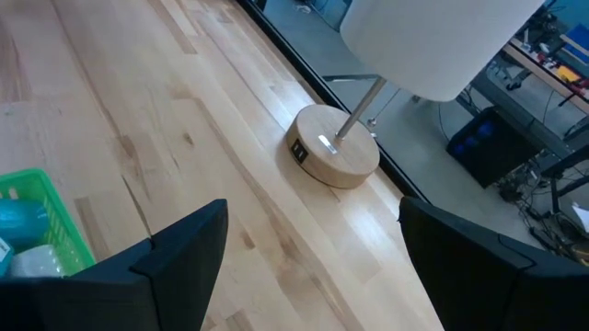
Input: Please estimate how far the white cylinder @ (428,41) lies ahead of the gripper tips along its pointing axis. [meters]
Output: It's 0.191 meters.
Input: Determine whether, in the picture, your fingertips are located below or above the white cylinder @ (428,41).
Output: The fingertips appear below the white cylinder @ (428,41) in the picture.
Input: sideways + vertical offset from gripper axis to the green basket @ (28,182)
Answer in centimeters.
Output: Go 19.7 centimeters left and 3.0 centimeters down.
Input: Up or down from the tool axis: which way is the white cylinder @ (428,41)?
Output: Go up.
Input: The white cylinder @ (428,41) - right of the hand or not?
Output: yes
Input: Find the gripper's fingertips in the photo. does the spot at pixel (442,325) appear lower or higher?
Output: In the photo, the spot at pixel (442,325) appears lower than the gripper's fingertips.
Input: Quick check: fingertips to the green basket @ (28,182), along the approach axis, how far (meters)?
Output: That'd be 0.094 meters.
